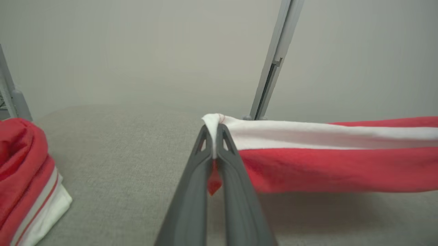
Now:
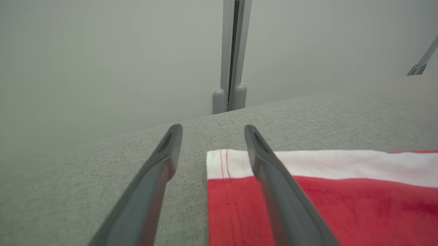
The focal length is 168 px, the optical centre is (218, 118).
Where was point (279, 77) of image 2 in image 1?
[291, 116]
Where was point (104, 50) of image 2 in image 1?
[194, 73]
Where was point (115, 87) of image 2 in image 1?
[190, 93]
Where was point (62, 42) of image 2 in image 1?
[176, 64]
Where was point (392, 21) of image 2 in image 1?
[389, 98]
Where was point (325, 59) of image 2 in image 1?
[328, 113]
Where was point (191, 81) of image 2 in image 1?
[232, 102]
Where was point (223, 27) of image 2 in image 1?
[260, 76]
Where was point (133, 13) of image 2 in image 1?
[215, 59]
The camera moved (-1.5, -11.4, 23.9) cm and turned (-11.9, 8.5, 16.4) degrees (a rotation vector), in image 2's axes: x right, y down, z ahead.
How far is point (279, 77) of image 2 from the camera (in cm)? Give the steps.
In image 1: (291, 116)
Lens distortion: small
Corrected for the turn = (291, 116) rotated by (11.9, -8.5, -16.4) degrees = (257, 65)
Disparity in x = 257 - 279 = -22 px
Pixels from centre = 257 - 218 = 39 px
Depth = (focal length * move right - pixels from centre * move ahead) / disparity = (168 * (-1.5) - 39 * 23.9) / (-22) = (-252 - 932.1) / (-22) = -1184.1 / (-22) = 53.8 cm
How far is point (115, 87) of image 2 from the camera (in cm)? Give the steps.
In image 1: (190, 93)
Lens distortion: small
Corrected for the turn = (190, 93) rotated by (11.9, -8.5, -16.4) degrees = (150, 68)
Disparity in x = 150 - 115 = 35 px
Pixels from centre = 150 - 218 = -68 px
Depth = (focal length * move right - pixels from centre * move ahead) / disparity = (168 * (-1.5) - (-68) * 23.9) / 35 = (-252 - (-1625.2)) / 35 = 1373.2 / 35 = 39.2 cm
